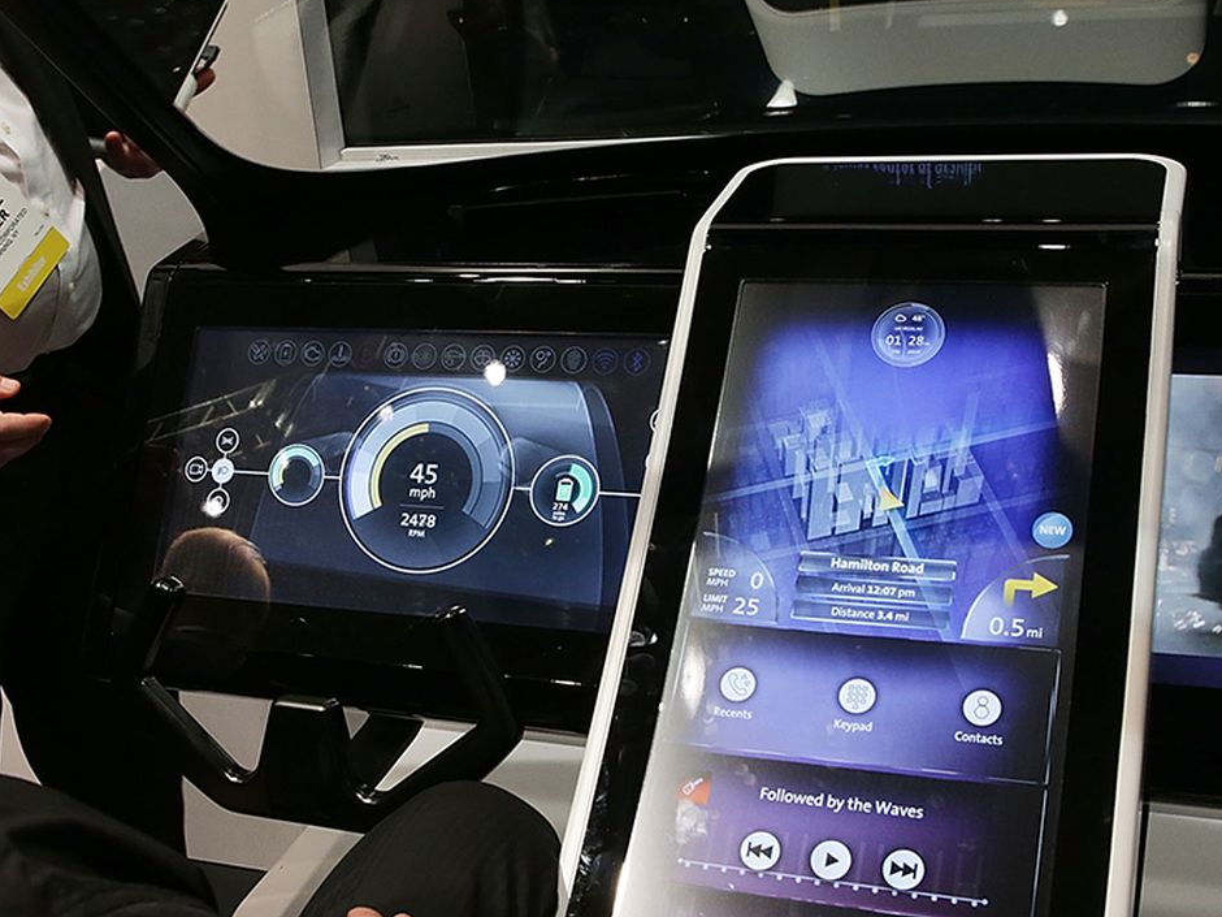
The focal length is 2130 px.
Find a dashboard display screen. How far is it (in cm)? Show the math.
Pixel: (411, 472)
Opposite edges: (172, 472), (641, 467)
Size in pixels = sqrt((641 - 172)**2 + (472 - 467)**2) = 469 px
Actual size ~ 32.6 cm
Depth = focal length * actual size / size in pixels = 2130 * 32.6 / 469 = 148.1 cm
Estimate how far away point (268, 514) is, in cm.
151.0
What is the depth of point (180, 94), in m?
1.547
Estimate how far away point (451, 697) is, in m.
1.428
